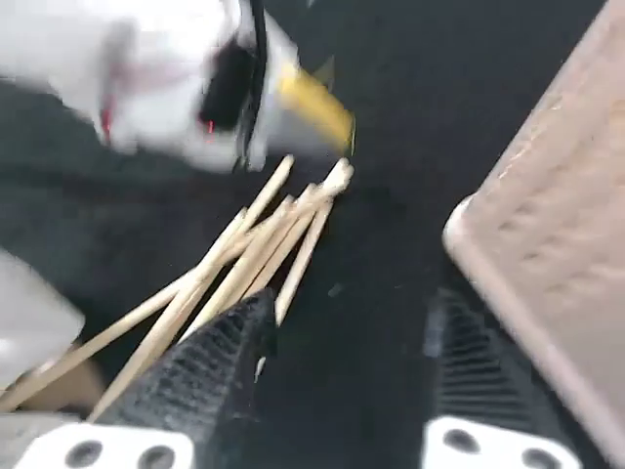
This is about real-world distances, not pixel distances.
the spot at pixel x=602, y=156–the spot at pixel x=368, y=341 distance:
11.9 centimetres
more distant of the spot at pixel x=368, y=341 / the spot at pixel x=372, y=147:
the spot at pixel x=372, y=147
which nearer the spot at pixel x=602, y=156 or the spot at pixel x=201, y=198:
the spot at pixel x=602, y=156
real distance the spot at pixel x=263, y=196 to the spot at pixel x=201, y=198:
3.2 centimetres
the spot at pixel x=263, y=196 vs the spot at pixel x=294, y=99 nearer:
the spot at pixel x=294, y=99
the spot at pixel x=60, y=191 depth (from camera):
23.3 centimetres
